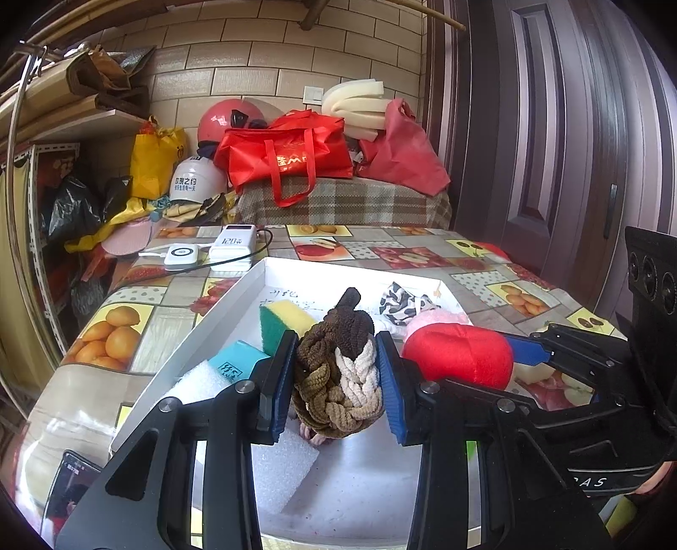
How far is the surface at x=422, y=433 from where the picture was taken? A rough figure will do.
6 centimetres
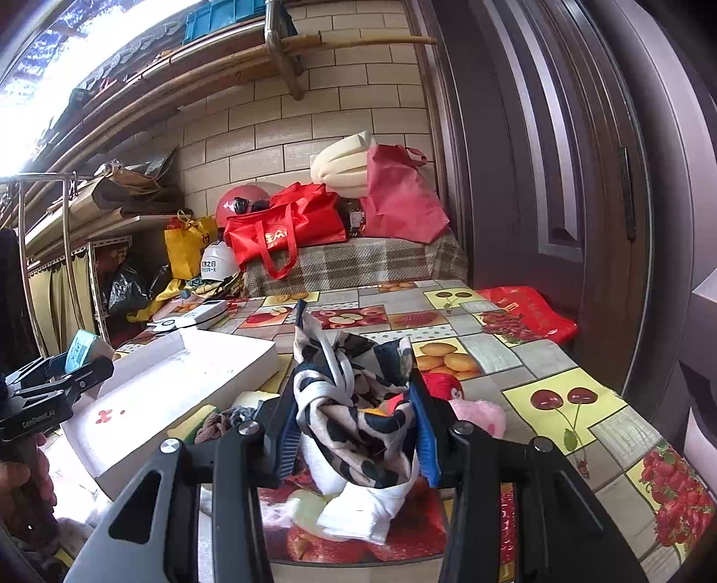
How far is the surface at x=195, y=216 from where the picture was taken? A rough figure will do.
116 centimetres
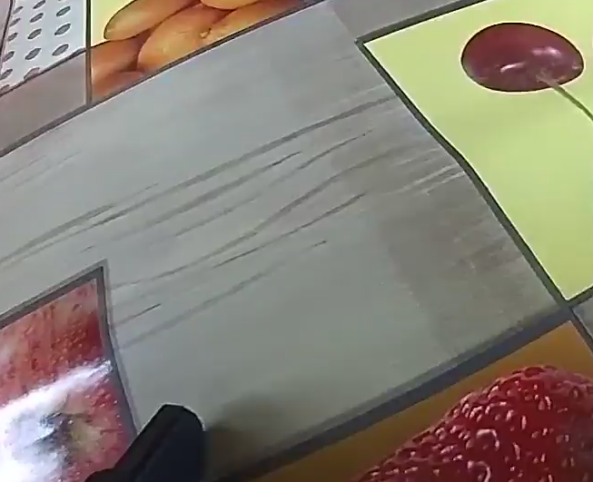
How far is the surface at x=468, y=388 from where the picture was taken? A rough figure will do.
11 centimetres
